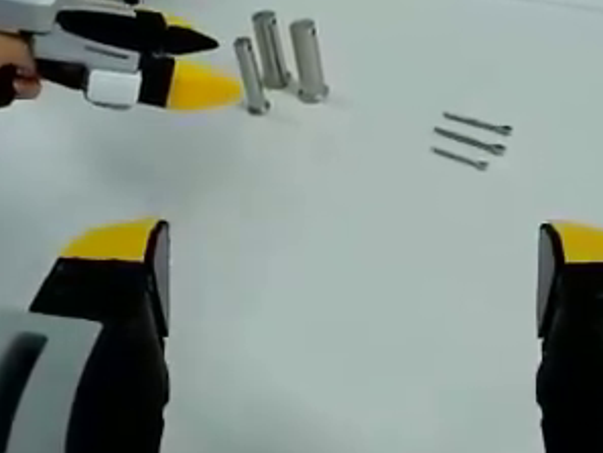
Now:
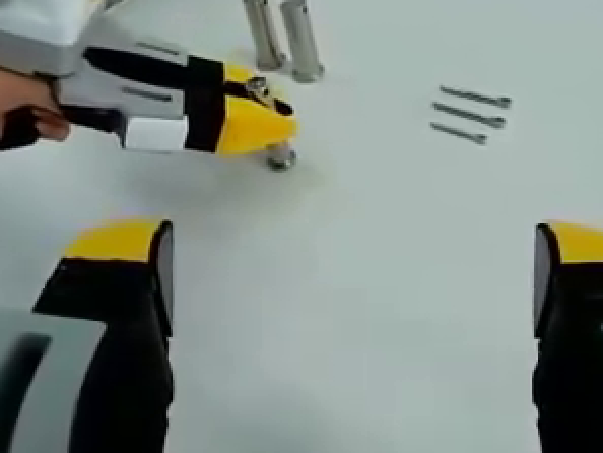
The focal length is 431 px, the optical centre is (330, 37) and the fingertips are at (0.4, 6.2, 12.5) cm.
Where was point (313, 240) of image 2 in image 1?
[315, 255]
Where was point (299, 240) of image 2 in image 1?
[299, 253]
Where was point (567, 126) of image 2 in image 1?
[566, 154]
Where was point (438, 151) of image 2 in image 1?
[439, 175]
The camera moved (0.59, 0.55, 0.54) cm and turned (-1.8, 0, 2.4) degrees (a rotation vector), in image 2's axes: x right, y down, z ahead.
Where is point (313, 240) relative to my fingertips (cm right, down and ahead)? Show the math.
Match in image 1: (315, 255)
Lens distortion: too large to triangulate
Estimated depth ≈ 20.9 cm
Right of the camera ≈ -0.9 cm
Down from the camera ≈ 10.7 cm
Offset = (right, down, depth) - fingertips = (-0.9, 10.7, 20.9) - (0.4, 6.2, 12.5) = (-1.3, 4.5, 8.4) cm
Between the fingers? no
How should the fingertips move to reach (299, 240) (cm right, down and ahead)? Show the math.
Match in image 1: (299, 253)
Lens distortion: too large to triangulate
Estimated depth ≈ 21.1 cm
Right of the camera ≈ -1.7 cm
Down from the camera ≈ 10.8 cm
Offset = (right, down, depth) - fingertips = (-1.7, 10.8, 21.1) - (0.4, 6.2, 12.5) = (-2.1, 4.6, 8.6) cm
Between the fingers? no
